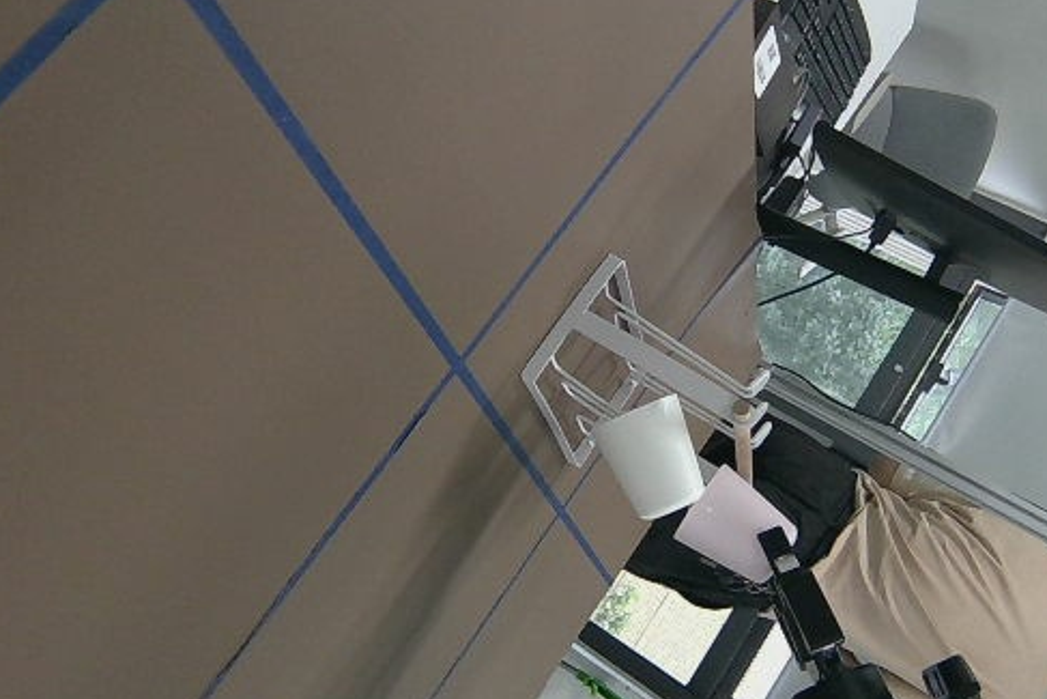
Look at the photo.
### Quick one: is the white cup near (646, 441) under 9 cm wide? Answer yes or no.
yes

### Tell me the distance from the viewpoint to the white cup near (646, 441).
about 76.9 cm

